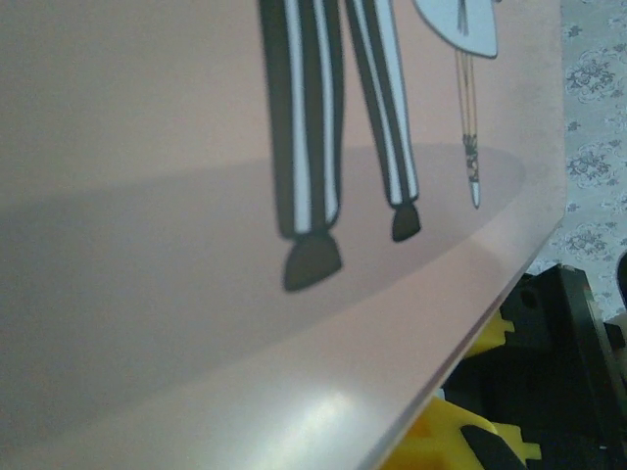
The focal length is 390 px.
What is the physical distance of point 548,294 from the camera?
0.416ft

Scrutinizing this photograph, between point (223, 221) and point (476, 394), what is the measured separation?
0.445 ft

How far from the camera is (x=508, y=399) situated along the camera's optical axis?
129 mm

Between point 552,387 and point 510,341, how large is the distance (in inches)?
0.68

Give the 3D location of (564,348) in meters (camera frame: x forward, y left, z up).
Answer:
(0.113, -0.073, -0.033)

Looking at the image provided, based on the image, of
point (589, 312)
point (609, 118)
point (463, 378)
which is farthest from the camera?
point (609, 118)

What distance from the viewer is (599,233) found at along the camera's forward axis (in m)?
0.549

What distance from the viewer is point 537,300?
127mm

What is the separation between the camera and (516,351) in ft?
0.396

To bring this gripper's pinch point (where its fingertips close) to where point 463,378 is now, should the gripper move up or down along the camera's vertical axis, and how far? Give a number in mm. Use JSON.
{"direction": "down", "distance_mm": 20}

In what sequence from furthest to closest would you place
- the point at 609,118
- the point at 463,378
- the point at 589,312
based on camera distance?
1. the point at 609,118
2. the point at 463,378
3. the point at 589,312

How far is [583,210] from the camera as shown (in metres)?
0.545

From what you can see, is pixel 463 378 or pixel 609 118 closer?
pixel 463 378

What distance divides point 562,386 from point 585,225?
1.792 ft

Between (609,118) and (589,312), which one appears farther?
(609,118)

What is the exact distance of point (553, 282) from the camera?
0.127 meters

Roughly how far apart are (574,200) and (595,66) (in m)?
0.177

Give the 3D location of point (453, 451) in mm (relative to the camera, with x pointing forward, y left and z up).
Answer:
(54, -19, -31)

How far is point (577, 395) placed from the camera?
107mm

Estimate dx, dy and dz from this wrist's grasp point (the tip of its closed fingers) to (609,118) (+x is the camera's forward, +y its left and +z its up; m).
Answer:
(0.399, -0.376, 0.186)

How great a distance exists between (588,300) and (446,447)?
10.1 cm

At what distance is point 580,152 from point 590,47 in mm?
130

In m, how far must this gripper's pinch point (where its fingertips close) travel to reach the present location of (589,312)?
0.091

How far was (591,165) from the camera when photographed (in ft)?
1.705

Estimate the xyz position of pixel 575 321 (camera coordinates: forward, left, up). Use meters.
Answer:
(0.115, -0.078, -0.026)
